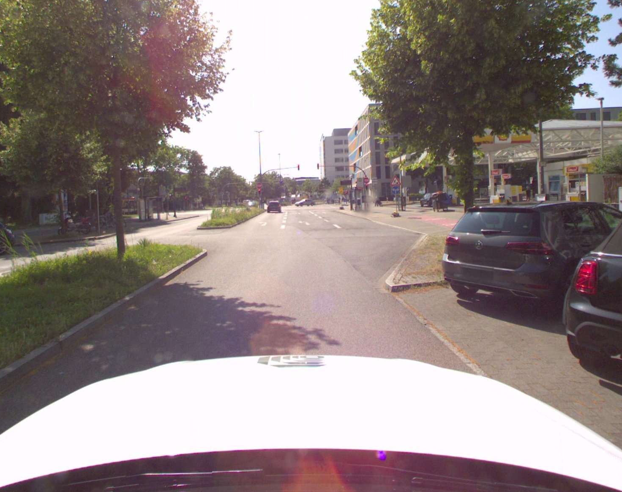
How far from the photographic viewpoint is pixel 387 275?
7806 mm

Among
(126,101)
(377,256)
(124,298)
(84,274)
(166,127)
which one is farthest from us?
(377,256)

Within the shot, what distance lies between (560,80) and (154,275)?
27.8ft

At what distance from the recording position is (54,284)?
21.0ft

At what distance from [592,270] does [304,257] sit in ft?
25.8

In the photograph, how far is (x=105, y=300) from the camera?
562 cm

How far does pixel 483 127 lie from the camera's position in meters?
10.2

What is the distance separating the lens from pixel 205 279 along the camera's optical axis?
8.06m

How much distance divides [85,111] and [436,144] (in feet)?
24.4

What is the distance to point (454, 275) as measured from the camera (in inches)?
240

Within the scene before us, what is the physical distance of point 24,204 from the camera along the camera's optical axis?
102 ft

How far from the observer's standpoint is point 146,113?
7.72m

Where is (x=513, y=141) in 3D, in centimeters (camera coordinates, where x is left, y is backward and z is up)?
(-1478, -3038, 765)

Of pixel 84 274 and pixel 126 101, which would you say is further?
pixel 126 101

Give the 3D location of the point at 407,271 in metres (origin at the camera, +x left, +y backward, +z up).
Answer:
(-1.81, -8.02, -0.45)

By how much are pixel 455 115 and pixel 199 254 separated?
23.2 ft

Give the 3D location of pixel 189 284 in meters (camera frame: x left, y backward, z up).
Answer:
(2.23, -7.46, -0.69)

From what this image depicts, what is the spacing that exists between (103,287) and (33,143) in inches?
596

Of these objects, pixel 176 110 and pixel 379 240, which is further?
pixel 379 240

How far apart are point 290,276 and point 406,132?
14.5 feet

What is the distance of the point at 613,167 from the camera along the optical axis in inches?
734

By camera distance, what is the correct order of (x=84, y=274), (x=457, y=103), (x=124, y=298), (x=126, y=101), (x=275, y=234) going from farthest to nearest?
(x=275, y=234), (x=457, y=103), (x=126, y=101), (x=84, y=274), (x=124, y=298)
